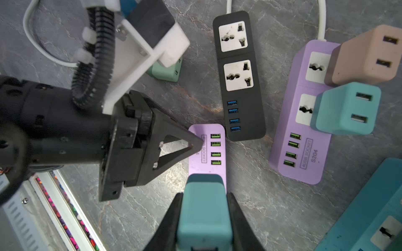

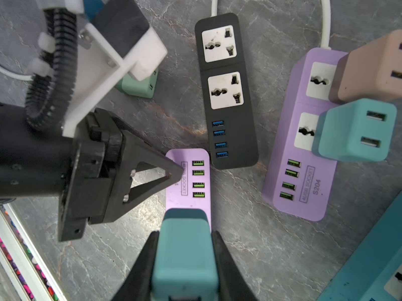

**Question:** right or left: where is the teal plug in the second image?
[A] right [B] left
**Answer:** A

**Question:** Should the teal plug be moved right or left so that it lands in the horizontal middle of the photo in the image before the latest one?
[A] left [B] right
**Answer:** A

